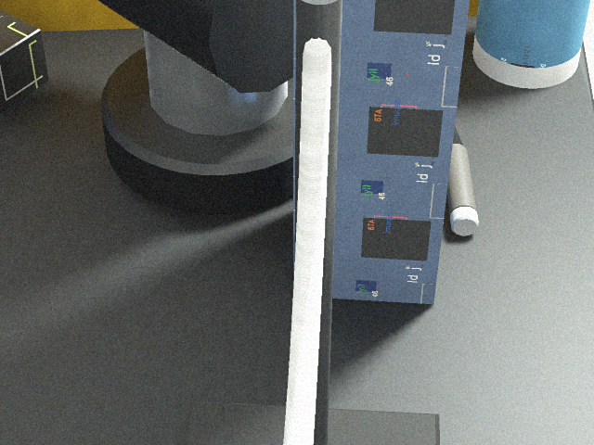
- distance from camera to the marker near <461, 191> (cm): 65.1
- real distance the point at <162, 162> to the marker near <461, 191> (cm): 15.5
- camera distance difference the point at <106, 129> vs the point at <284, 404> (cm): 9.5
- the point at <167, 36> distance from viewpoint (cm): 59.8
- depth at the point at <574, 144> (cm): 70.1
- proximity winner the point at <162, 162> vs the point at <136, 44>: point at <162, 162>
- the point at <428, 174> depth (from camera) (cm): 55.4
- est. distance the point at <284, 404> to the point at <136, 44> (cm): 29.2
